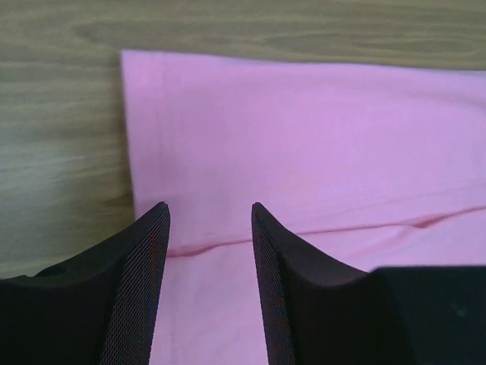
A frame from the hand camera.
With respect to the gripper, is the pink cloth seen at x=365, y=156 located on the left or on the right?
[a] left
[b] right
b
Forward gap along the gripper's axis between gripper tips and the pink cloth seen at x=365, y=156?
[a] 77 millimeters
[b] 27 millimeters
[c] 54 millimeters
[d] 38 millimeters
a
